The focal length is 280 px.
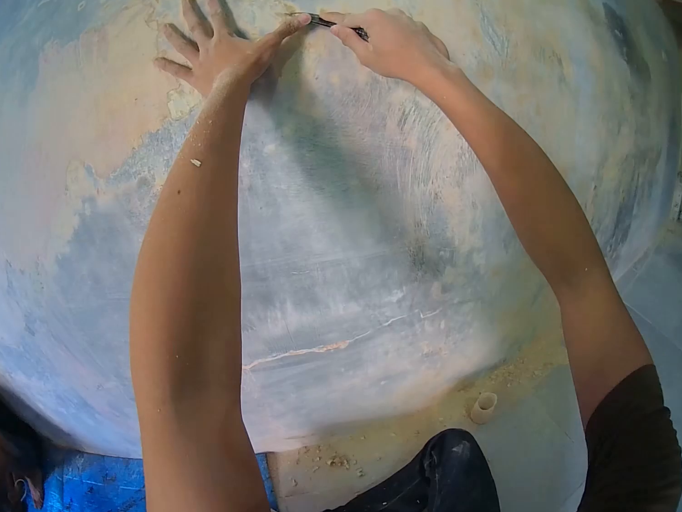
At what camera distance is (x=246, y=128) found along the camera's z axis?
31.0 cm

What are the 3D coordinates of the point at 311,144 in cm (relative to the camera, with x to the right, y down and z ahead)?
(-3.9, -14.3, 34.2)

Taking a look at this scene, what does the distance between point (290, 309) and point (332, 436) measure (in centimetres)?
49.3

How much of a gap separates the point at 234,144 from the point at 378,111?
212 millimetres

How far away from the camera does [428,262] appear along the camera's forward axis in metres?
0.481

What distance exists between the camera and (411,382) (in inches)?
25.87

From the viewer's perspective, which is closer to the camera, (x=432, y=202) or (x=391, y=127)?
(x=391, y=127)

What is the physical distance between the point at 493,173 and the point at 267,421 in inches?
27.12

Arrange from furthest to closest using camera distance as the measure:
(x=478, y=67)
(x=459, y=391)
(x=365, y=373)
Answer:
1. (x=459, y=391)
2. (x=365, y=373)
3. (x=478, y=67)

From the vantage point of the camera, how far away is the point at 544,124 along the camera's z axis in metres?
0.417

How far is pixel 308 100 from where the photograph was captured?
312 millimetres

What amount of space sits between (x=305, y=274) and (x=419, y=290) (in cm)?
22.1

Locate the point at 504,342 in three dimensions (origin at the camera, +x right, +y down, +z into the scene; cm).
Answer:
(50.4, 27.1, 73.2)

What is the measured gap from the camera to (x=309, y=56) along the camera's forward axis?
283 millimetres

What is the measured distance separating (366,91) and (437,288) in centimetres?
37.6

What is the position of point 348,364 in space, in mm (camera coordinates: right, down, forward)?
(14, 225, 554)

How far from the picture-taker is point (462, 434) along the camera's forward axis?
1.719 ft

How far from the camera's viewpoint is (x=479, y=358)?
28.60 inches

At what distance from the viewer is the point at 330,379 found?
1.859 ft

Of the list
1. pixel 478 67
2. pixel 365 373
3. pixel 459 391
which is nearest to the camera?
pixel 478 67

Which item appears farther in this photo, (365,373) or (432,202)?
(365,373)

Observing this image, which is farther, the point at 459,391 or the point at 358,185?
the point at 459,391

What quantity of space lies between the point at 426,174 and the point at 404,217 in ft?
0.250
